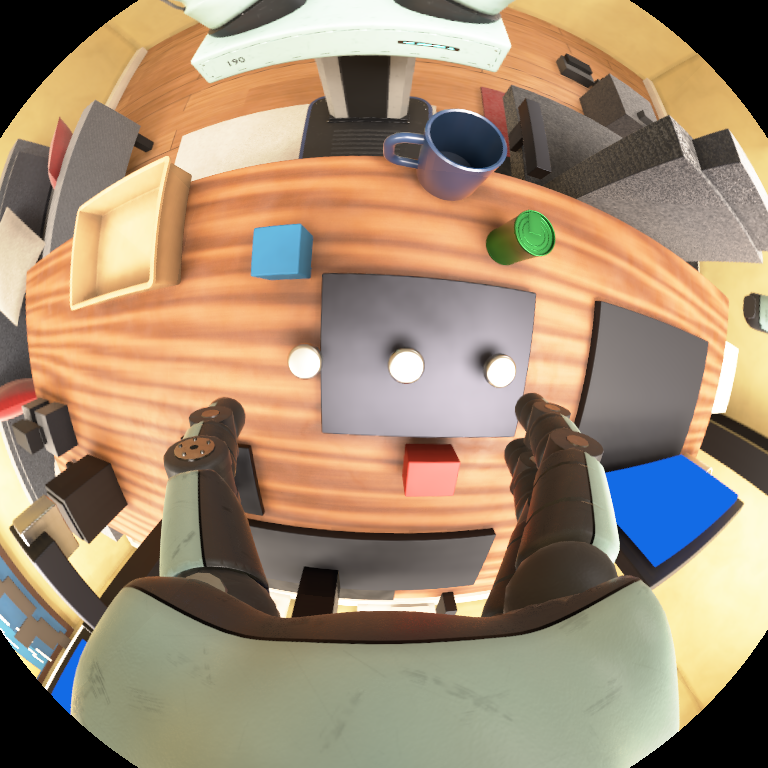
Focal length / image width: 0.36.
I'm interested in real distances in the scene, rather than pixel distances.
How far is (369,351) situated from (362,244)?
11.8 centimetres

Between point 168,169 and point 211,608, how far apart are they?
1.289 feet

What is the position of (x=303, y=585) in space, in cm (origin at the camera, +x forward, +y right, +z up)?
(34.0, -12.7, -31.8)

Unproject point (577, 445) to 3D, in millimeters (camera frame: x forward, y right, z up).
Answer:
(79, 69, -22)

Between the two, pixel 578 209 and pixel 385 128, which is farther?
pixel 385 128

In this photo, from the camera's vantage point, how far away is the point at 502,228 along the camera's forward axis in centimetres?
22.6

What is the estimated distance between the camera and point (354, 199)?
25.4cm

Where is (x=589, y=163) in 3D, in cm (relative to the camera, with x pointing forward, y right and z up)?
(29.2, 38.9, 41.7)

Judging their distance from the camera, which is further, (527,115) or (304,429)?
(527,115)

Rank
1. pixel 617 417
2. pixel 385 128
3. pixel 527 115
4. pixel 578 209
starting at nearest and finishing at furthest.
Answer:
pixel 578 209 → pixel 617 417 → pixel 527 115 → pixel 385 128

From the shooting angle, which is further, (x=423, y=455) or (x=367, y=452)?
(x=367, y=452)

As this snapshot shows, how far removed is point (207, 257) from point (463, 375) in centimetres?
34.0

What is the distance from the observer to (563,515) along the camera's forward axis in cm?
4.7

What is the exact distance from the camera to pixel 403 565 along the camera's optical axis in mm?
378

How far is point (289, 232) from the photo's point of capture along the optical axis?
0.219 metres

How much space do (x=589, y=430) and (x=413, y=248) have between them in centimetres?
34.8

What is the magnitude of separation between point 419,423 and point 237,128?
5.401 feet

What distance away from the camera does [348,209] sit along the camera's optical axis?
25.7cm

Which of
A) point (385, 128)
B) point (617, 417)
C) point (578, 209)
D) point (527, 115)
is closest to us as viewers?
point (578, 209)

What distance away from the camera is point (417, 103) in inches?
25.72

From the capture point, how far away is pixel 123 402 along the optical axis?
12.36 inches

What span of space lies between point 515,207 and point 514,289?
0.108 meters

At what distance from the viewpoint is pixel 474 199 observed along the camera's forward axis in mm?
254
